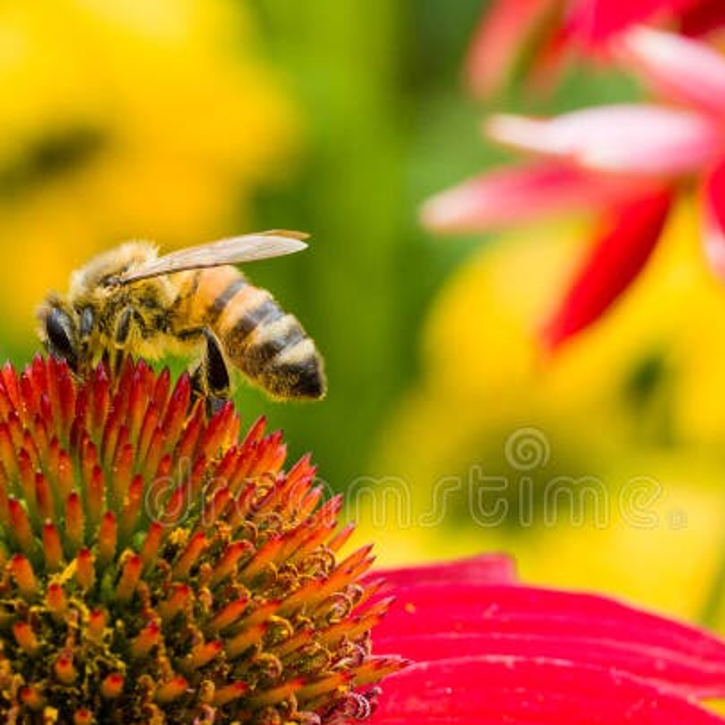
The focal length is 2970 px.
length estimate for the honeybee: 0.014 m
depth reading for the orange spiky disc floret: 0.135 m
